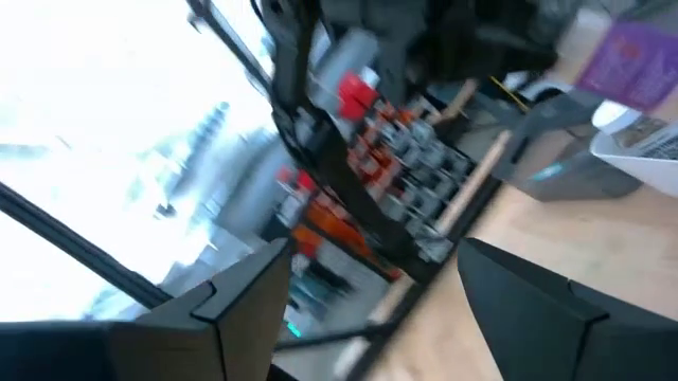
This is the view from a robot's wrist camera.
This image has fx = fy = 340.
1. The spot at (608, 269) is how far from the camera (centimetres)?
34.9 cm
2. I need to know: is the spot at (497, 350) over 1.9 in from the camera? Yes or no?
Yes
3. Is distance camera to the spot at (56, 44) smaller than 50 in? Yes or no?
No
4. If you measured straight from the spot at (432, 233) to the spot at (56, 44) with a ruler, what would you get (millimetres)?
2721 mm
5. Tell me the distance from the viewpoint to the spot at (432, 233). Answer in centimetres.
78.9 cm
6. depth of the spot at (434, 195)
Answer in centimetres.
227.1 cm
